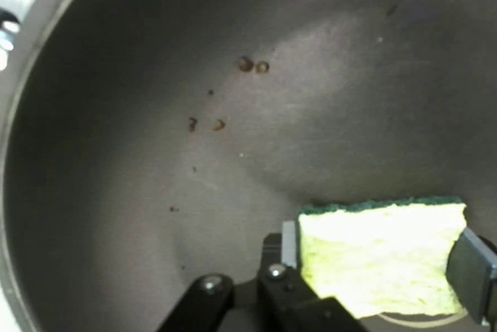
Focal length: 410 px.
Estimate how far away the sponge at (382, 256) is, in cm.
16.6
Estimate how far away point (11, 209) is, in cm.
13.8
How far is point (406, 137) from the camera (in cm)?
15.4
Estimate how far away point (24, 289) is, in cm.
15.1
